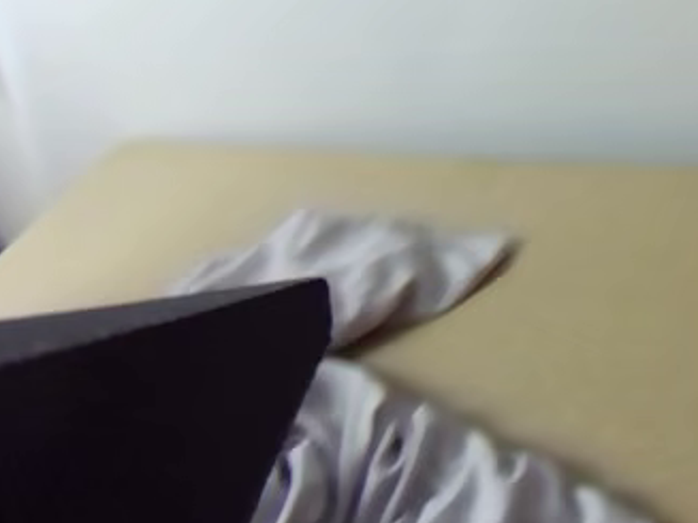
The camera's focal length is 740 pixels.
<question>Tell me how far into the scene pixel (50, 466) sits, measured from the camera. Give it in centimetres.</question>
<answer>The depth is 6.3 centimetres.</answer>
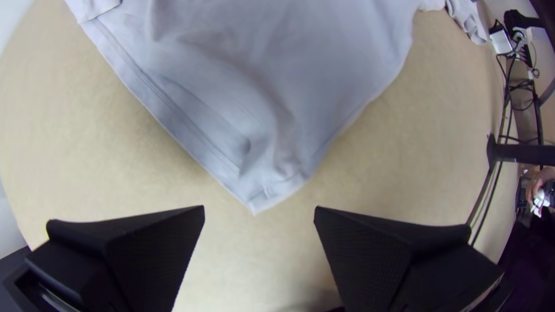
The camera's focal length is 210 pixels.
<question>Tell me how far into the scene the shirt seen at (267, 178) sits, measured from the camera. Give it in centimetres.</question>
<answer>The depth is 14.6 centimetres.</answer>
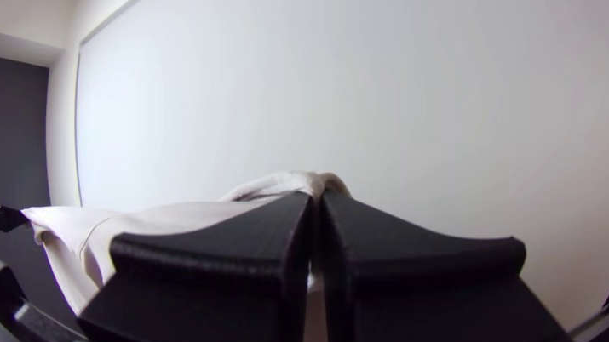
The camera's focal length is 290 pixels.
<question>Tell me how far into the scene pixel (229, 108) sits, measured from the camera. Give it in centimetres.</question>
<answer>The depth is 60.0 centimetres.</answer>
